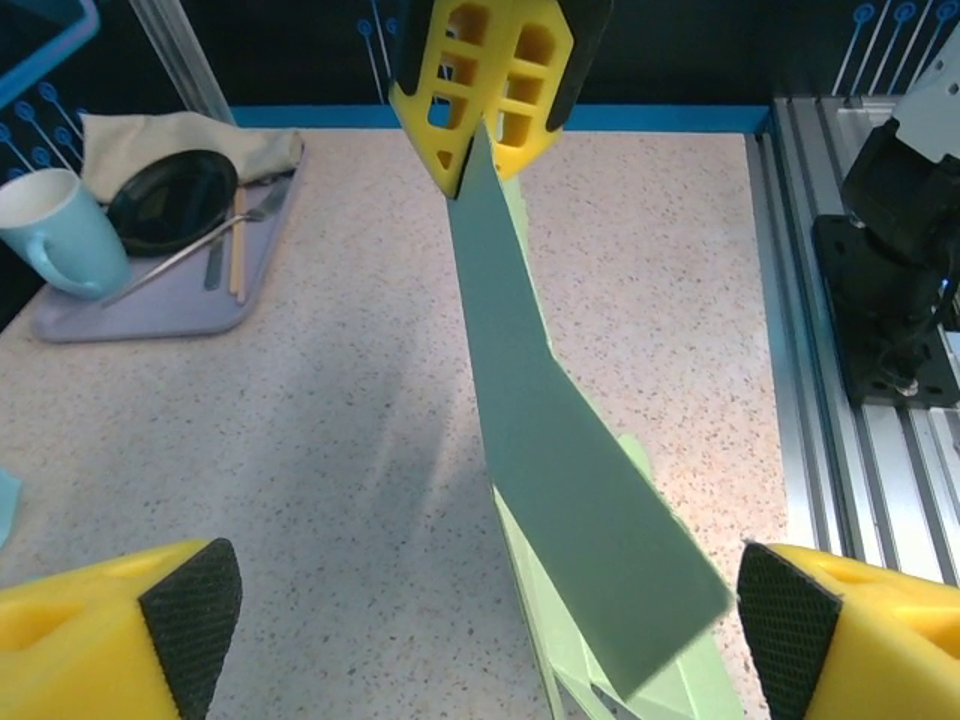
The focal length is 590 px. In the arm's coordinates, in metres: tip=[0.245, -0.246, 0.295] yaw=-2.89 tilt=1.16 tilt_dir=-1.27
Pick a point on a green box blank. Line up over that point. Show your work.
Green box blank: pixel (578, 512)
Where the gripper would land: below the picture
Offset right in the picture ≈ 0.015 m
Offset up in the picture ≈ 0.005 m
Picture right, in the arm's axes = (cos(yaw), sin(yaw)) = (cos(-2.89), sin(-2.89)) = (-0.969, -0.249)
Picture up, in the arm's axes = (-sin(yaw), cos(yaw)) = (0.249, -0.969)
Move = offset right * picture right + offset up * picture up = 0.015 * (-0.969, -0.249) + 0.005 * (0.249, -0.969) = (-0.013, -0.009) m
Goal = tip + move = (0.245, -0.246) + (-0.013, -0.009) = (0.232, -0.255) m
Distance to move = sqrt((-0.013)^2 + (-0.009)^2) = 0.016 m
Lined up already (within 0.02 m)? 0.016 < 0.02, so yes
